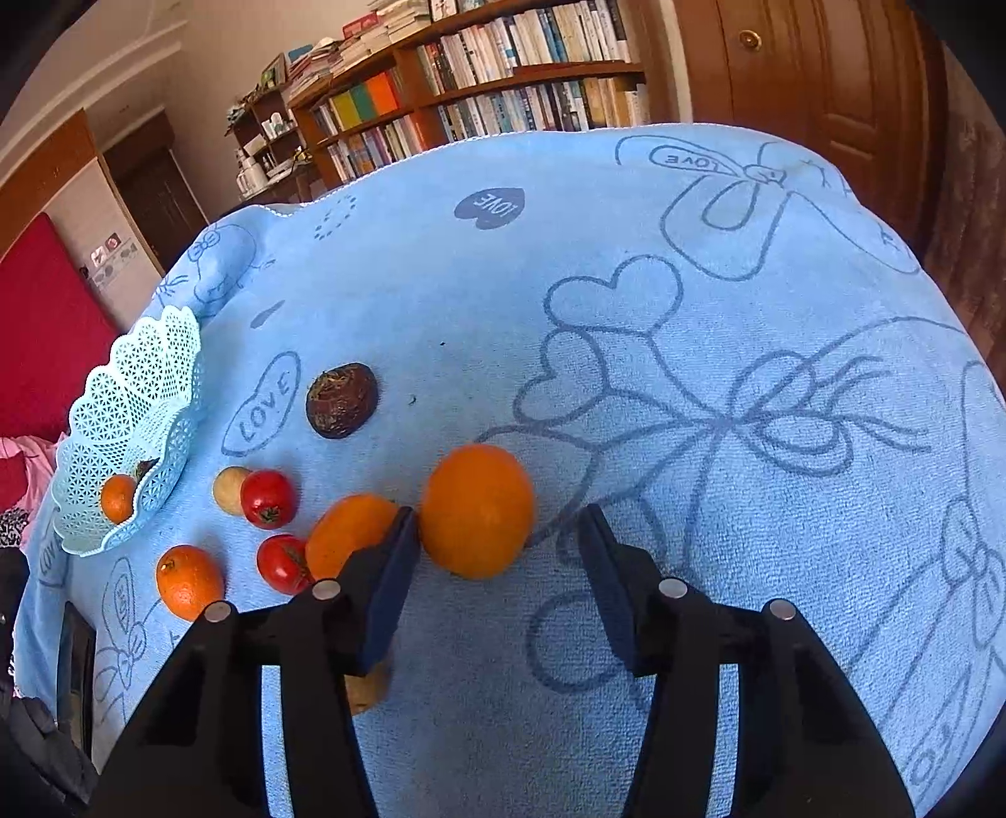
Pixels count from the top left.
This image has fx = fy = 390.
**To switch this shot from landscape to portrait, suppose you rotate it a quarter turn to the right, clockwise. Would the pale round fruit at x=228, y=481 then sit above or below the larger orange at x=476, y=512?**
above

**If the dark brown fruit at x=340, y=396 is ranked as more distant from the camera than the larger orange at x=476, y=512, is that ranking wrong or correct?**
correct

